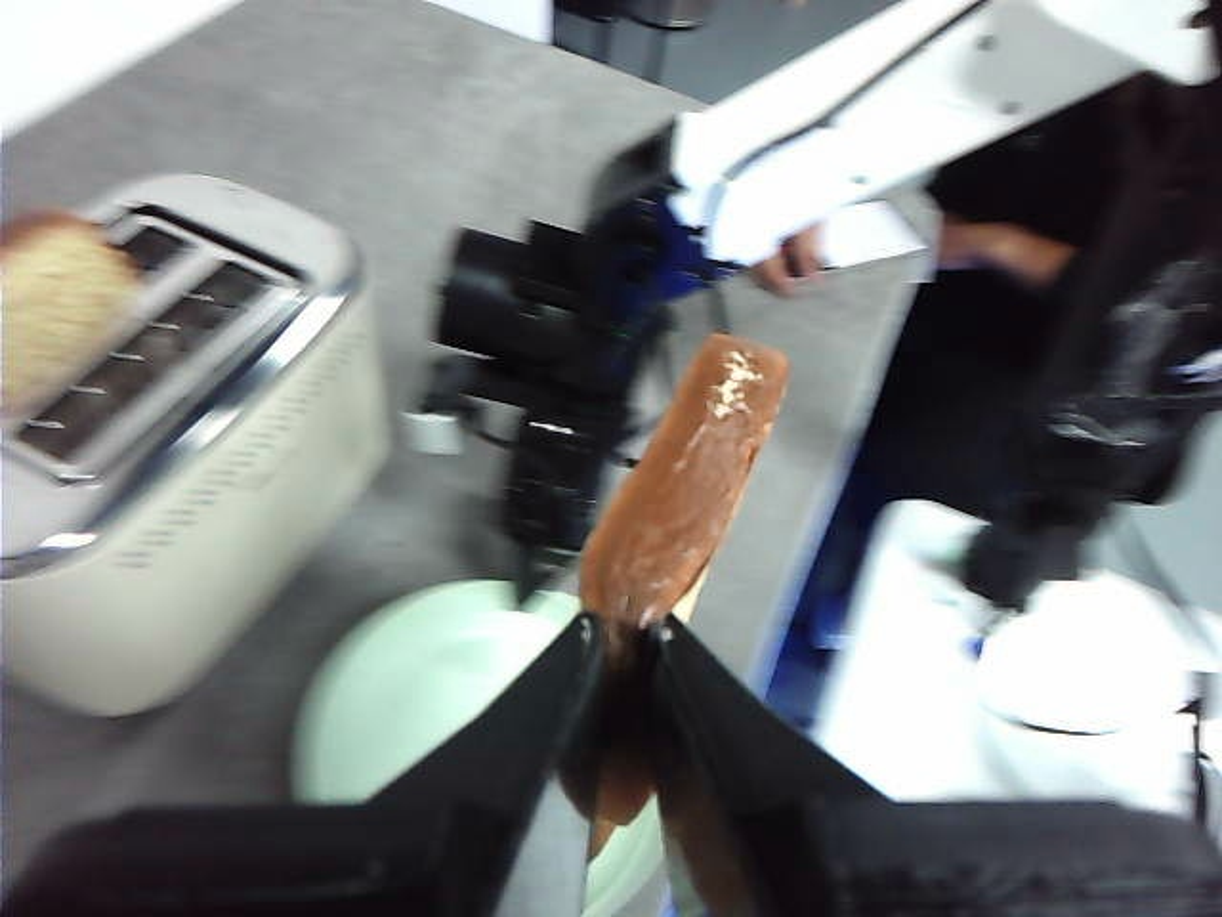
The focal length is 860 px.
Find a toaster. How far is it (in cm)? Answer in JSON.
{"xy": [193, 497], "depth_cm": 40.7}
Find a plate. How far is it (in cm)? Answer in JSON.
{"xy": [422, 690], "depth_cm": 49.9}
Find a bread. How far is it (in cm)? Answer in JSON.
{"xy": [688, 480], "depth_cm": 13.2}
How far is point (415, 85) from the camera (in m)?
0.903
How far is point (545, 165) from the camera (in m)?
0.848
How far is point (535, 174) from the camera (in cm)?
83.7
